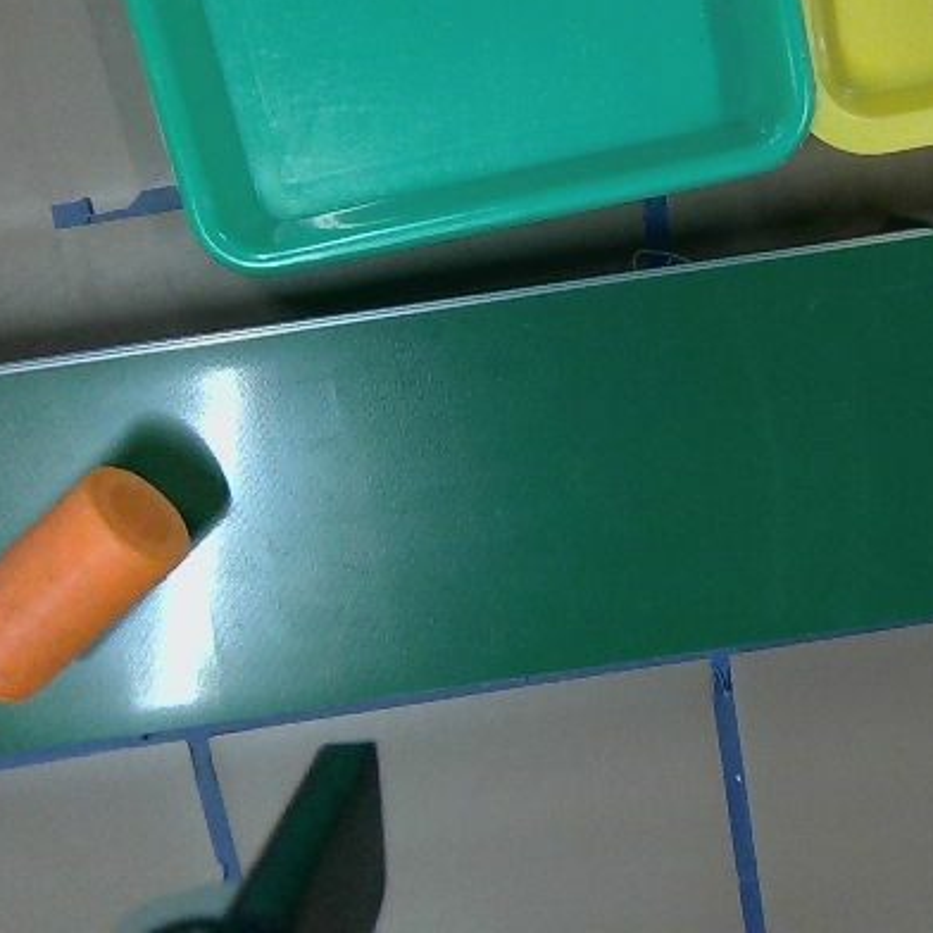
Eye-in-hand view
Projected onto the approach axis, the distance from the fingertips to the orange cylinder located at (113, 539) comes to 22.8 cm.
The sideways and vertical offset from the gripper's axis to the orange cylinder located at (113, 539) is 19.5 cm left and 3.0 cm down.
